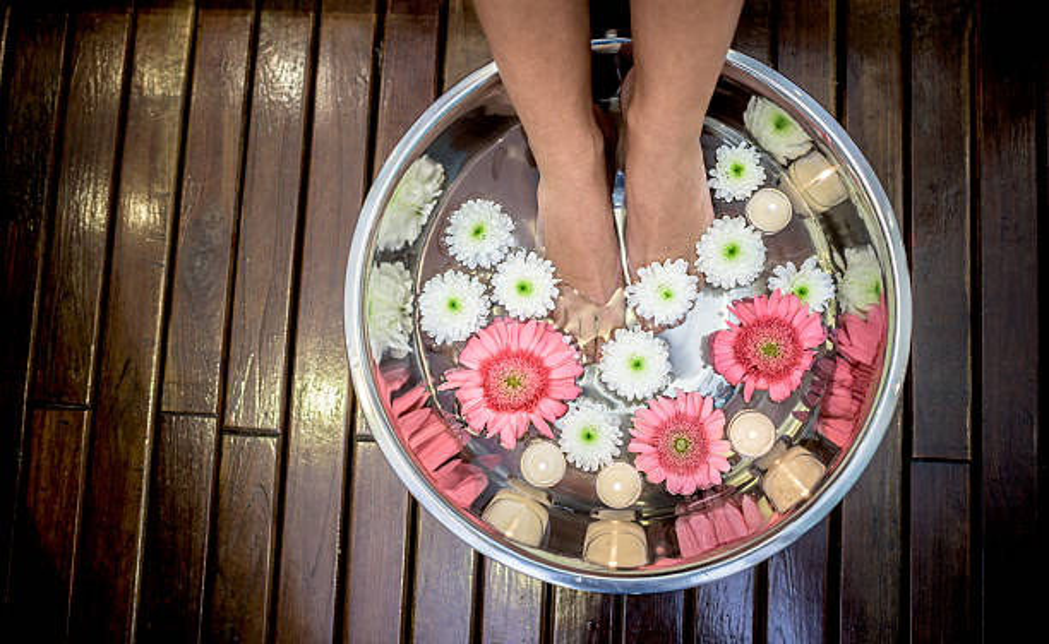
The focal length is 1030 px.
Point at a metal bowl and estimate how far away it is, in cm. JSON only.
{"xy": [576, 507], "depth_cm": 79.8}
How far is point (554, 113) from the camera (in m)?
0.670
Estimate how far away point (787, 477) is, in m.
0.773
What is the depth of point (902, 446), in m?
0.803
